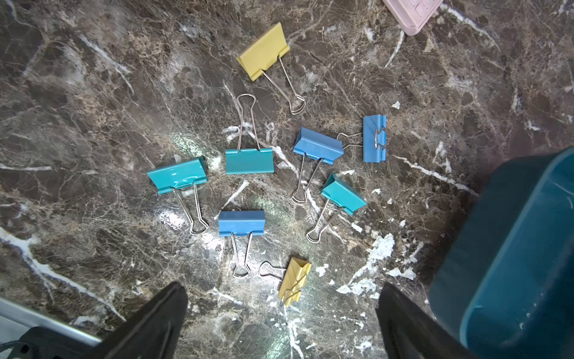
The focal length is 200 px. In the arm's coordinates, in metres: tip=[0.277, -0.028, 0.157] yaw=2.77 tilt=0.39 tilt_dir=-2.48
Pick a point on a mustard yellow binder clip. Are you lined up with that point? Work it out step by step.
Mustard yellow binder clip: at (297, 269)
Where the gripper would land: (255, 209)
Offset right in the picture ≈ 0.048 m
Offset up in the picture ≈ -0.068 m
Picture right, in the arm's axes = (cos(yaw), sin(yaw)) = (cos(2.77), sin(2.77)) = (-0.932, 0.363)
Picture up, in the arm's axes = (-sin(yaw), cos(yaw)) = (-0.363, -0.932)
Move = offset right · picture right + offset up · picture up = 0.048 · (-0.932, 0.363) + (-0.068) · (-0.363, -0.932) = (-0.020, 0.081) m
Goal = tip + move = (0.277, -0.028) + (-0.020, 0.081) = (0.257, 0.053) m
Distance to move = √((-0.020)² + 0.081²) = 0.083 m
Lined up (within 0.02 m)? 0.083 ≥ 0.02, so no
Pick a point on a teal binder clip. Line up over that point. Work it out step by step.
Teal binder clip: at (246, 161)
Where the gripper would land: (255, 209)
Offset right in the picture ≈ -0.010 m
Offset up in the picture ≈ 0.052 m
Picture right, in the arm's axes = (cos(yaw), sin(yaw)) = (cos(2.77), sin(2.77)) = (-0.932, 0.363)
Picture up, in the arm's axes = (-sin(yaw), cos(yaw)) = (-0.363, -0.932)
Move = offset right · picture right + offset up · picture up = -0.010 · (-0.932, 0.363) + 0.052 · (-0.363, -0.932) = (-0.010, -0.052) m
Goal = tip + move = (0.277, -0.028) + (-0.010, -0.052) = (0.267, -0.080) m
Distance to move = √((-0.010)² + (-0.052)²) = 0.053 m
Lined up before moving (within 0.02 m)? 0.053 ≥ 0.02, so no
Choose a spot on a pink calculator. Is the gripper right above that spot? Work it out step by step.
Pink calculator: at (411, 13)
Where the gripper would land: (255, 209)
Offset right in the picture ≈ 0.169 m
Offset up in the picture ≈ 0.198 m
Picture right, in the arm's axes = (cos(yaw), sin(yaw)) = (cos(2.77), sin(2.77)) = (-0.932, 0.363)
Picture up, in the arm's axes = (-sin(yaw), cos(yaw)) = (-0.363, -0.932)
Move = offset right · picture right + offset up · picture up = 0.169 · (-0.932, 0.363) + 0.198 · (-0.363, -0.932) = (-0.229, -0.123) m
Goal = tip + move = (0.277, -0.028) + (-0.229, -0.123) = (0.048, -0.151) m
Distance to move = √((-0.229)² + (-0.123)²) = 0.260 m
Lined up (within 0.02 m)? 0.260 ≥ 0.02, so no
